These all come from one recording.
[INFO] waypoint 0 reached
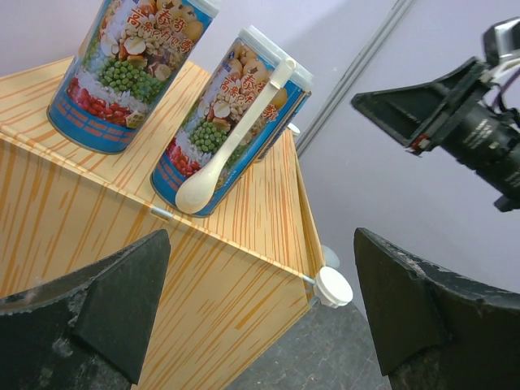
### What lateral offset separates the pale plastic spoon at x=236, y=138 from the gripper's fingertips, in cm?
left 1.8 cm

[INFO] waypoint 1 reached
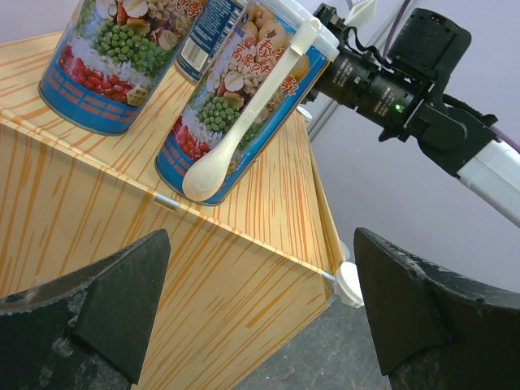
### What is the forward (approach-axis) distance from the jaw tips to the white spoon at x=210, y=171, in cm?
approx. 6.3 cm

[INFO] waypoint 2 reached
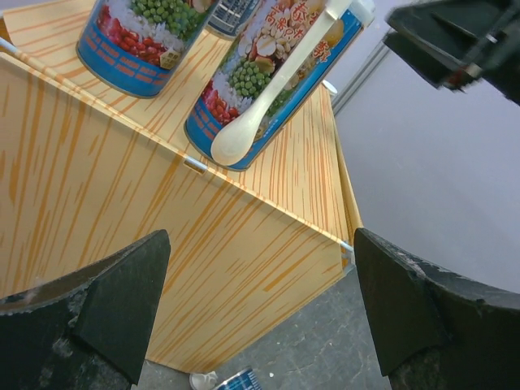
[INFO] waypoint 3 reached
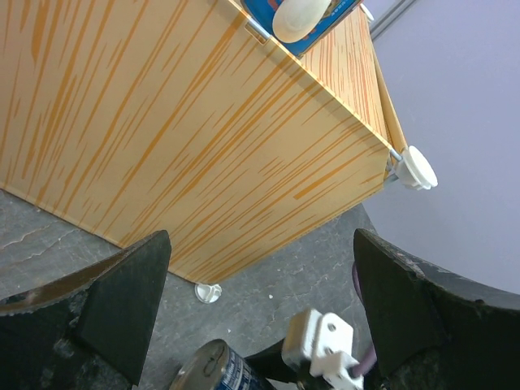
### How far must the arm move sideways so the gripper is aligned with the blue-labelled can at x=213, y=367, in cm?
left 4.5 cm

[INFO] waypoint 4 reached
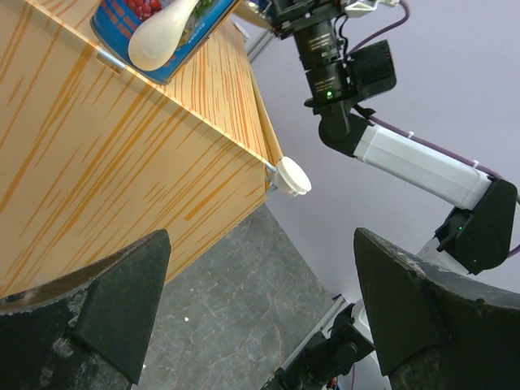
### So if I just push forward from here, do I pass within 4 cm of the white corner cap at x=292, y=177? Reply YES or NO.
NO

